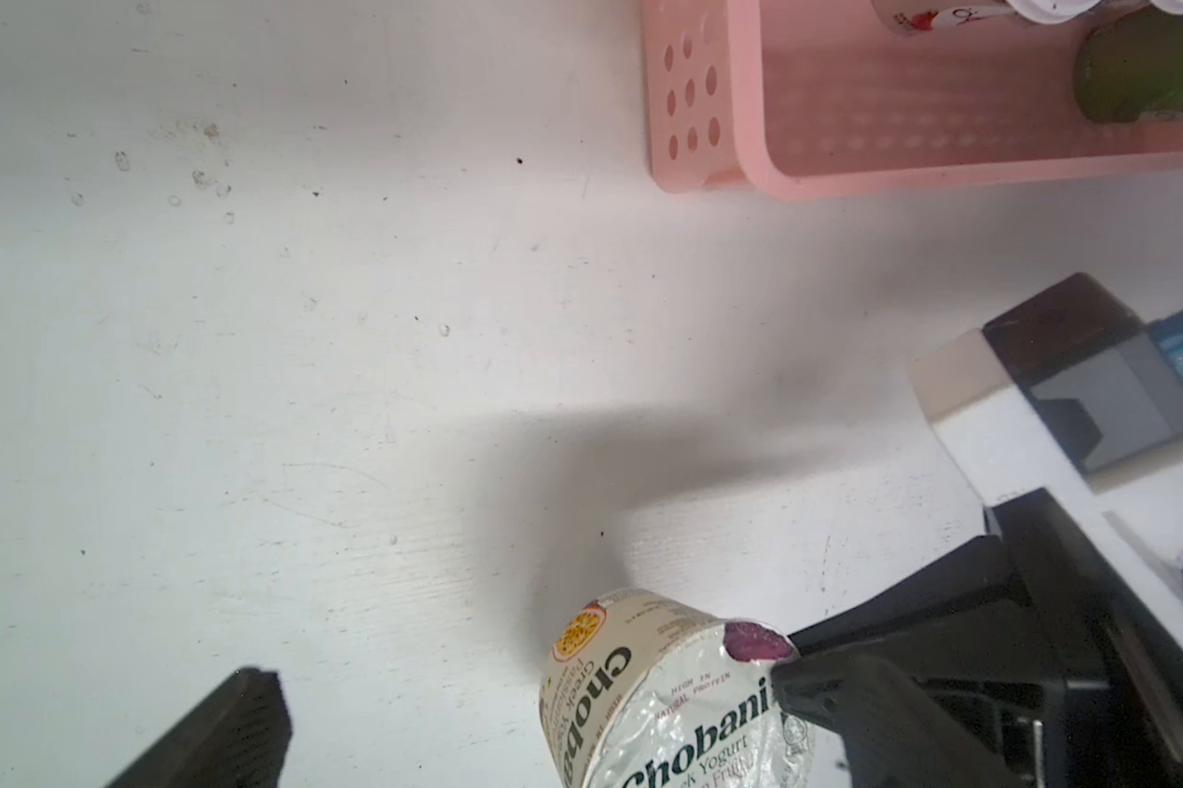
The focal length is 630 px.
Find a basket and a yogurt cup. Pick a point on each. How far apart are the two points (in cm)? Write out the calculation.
Basket: at (842, 127), depth ≈ 28.2 cm
Yogurt cup: at (680, 752), depth ≈ 19.1 cm
Gap across the image ≈ 22.5 cm
Depth gap = 28.2 - 19.1 = 9.1 cm
Straight-line distance = sqrt(gap across the image^2 + depth gap^2) = sqrt(22.5^2 + 9.1^2) = 24.3 cm
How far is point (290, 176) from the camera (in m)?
0.213
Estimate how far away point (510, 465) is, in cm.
24.9
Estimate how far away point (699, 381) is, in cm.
27.2
